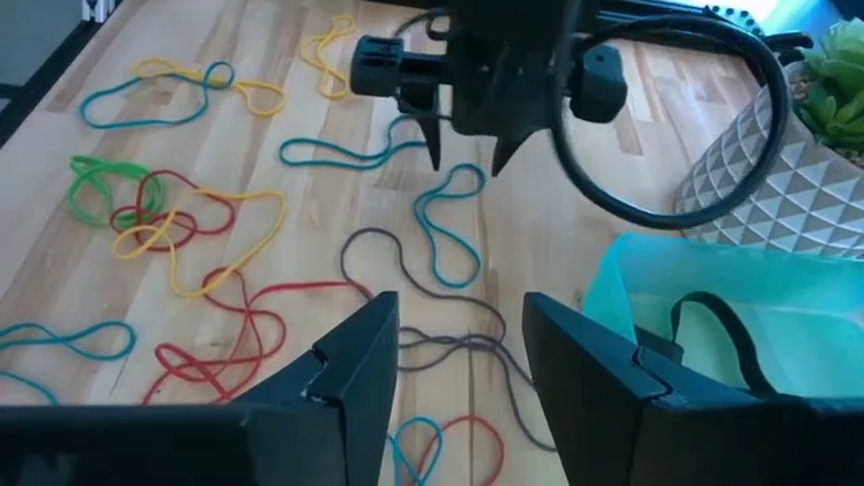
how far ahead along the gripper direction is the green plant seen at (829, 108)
7.4 inches
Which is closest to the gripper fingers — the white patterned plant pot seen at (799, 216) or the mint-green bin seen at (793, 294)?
The white patterned plant pot
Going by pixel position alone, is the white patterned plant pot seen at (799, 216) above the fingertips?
Yes
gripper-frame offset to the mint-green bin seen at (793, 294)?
Right: 10.6 inches, down: 4.0 inches, forward: 8.0 inches
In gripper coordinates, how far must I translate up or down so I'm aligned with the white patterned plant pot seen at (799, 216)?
Down: 1.2 inches
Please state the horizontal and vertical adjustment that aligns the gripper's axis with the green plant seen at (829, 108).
Right: 9.4 inches, up: 1.5 inches
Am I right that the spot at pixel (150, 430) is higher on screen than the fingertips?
No
